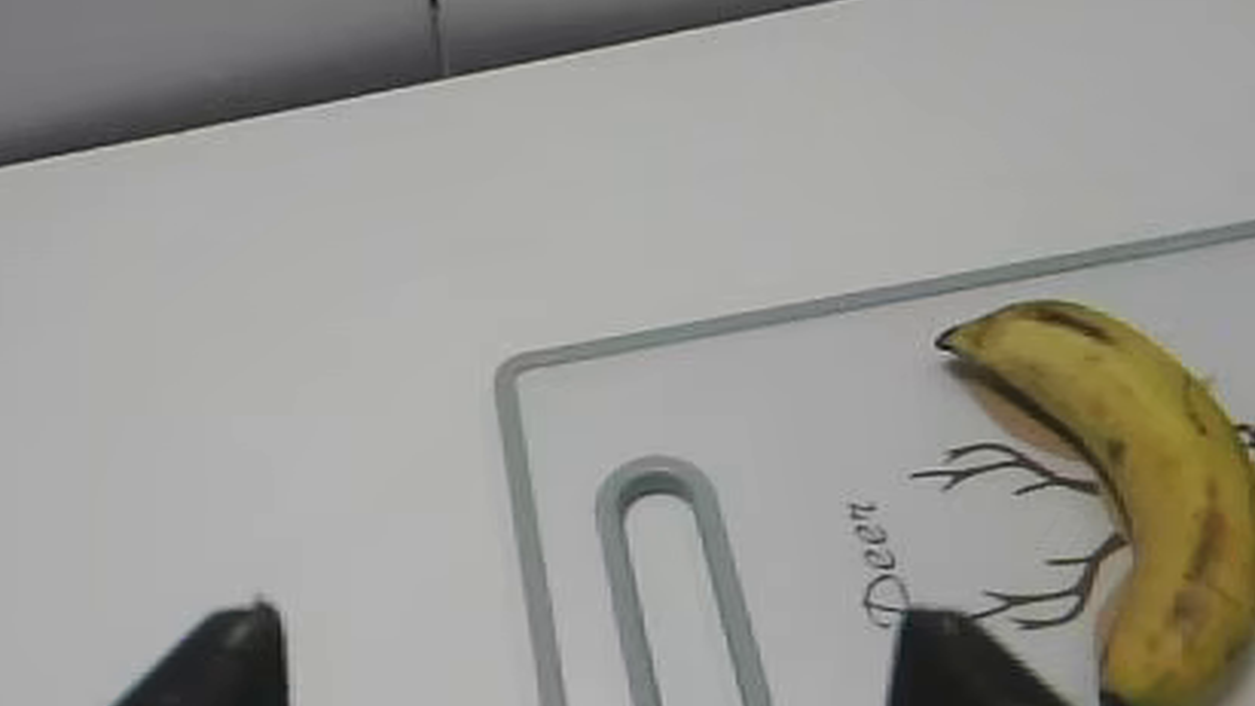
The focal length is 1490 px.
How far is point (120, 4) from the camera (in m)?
0.62
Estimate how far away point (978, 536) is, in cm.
46.5
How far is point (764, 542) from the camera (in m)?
0.47
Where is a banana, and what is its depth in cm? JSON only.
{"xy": [1146, 426], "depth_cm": 45.0}
